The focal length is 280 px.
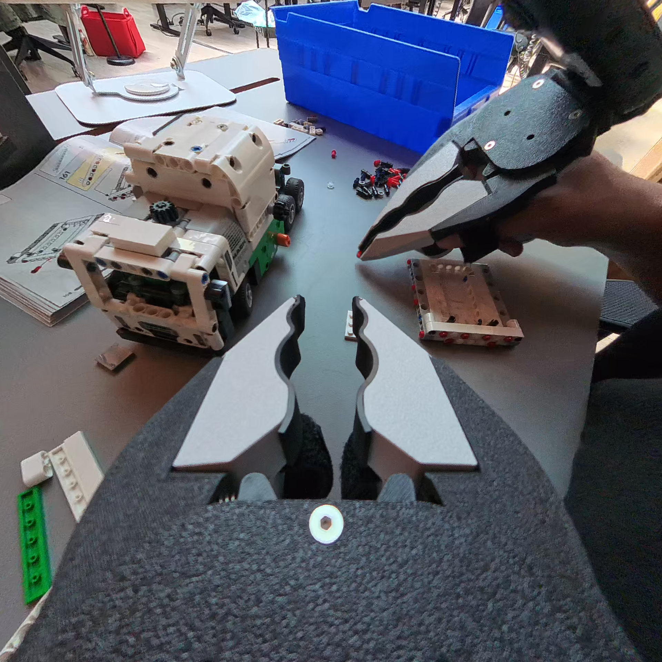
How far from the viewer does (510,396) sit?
0.19 m

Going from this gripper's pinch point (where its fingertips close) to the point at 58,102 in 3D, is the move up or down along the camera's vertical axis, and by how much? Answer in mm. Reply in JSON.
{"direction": "up", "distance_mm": 309}

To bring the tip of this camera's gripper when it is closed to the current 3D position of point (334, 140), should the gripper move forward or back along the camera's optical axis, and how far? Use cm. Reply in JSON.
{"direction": "forward", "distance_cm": 24.4}

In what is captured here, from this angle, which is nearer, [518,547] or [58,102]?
[518,547]

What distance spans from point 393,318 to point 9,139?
398mm

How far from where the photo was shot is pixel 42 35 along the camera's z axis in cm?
262.8

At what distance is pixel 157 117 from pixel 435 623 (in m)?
0.51

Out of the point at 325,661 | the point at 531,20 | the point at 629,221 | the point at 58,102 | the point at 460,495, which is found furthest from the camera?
the point at 58,102

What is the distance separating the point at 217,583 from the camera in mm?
43

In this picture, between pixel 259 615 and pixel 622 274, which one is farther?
pixel 622 274

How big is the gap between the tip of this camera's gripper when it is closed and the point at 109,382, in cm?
14.8

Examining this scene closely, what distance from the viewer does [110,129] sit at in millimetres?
364

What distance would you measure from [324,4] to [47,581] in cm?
69.9

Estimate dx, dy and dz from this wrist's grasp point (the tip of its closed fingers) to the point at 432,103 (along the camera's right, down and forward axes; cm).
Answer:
(12.5, -26.4, 18.7)

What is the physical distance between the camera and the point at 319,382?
185 millimetres

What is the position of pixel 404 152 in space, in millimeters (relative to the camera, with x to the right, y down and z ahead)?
(104, -252, 391)

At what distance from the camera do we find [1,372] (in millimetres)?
172

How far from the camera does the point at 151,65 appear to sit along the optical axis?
8.937 feet

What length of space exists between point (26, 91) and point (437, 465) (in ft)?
7.30

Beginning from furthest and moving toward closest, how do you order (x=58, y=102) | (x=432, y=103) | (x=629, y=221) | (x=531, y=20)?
1. (x=58, y=102)
2. (x=432, y=103)
3. (x=629, y=221)
4. (x=531, y=20)

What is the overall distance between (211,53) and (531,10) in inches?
169.61

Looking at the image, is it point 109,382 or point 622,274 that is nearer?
point 109,382

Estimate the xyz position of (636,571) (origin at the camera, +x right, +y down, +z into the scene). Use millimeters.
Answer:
(129, 101, 117)

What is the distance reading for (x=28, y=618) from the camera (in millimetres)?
111

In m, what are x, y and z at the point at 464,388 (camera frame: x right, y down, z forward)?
(0.040, 0.017, 0.083)

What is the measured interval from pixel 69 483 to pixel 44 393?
0.06 m

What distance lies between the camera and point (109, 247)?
0.14m
